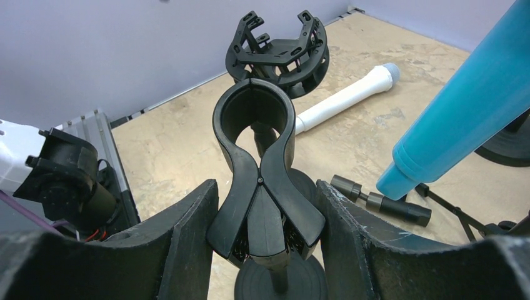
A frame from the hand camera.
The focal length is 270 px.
[request] Compute the distance along the gripper's forward axis from the finger tips to the microphone at (381, 78). [mm]
[reply] 352
[request] Is it a move to the right to line the TCP up with the microphone at (381, 78)?
[reply] Yes.
